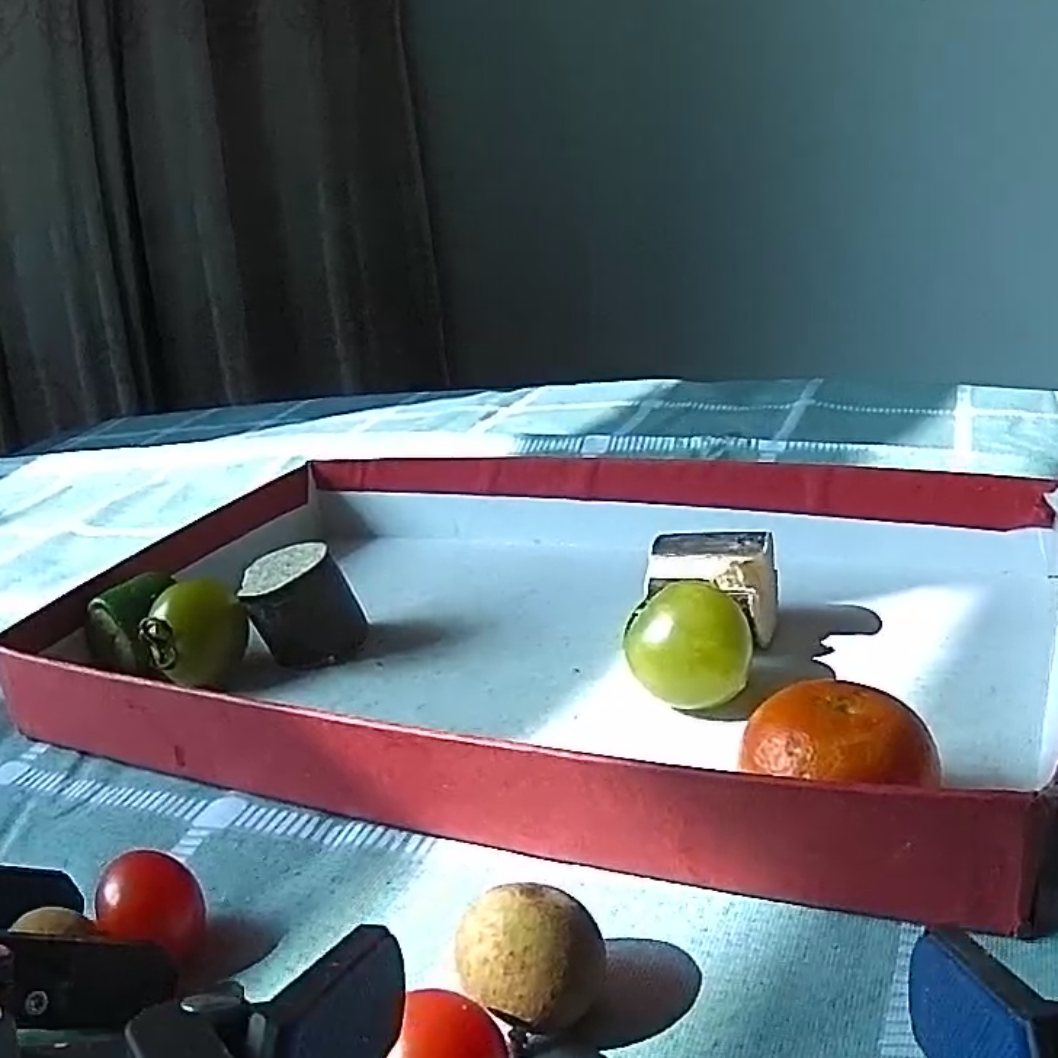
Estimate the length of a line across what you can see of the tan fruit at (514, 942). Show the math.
Physical span: about 2.9 cm
Endpoints: (466, 909), (596, 999)
Apparent span = sqrt((596 - 466)^2 + (999 - 909)^2) = 158 px
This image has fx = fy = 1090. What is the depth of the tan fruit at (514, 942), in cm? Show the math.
Distance = focal length * physical span / apparent span = 1090 * 2.9 / 158 = 20.0 cm
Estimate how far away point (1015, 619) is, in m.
0.331
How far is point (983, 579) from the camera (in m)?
0.357
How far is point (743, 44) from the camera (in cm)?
104.7
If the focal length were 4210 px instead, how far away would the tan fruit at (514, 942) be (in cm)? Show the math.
Distance = focal length * physical span / apparent span = 4210 * 2.9 / 158 = 77.3 cm
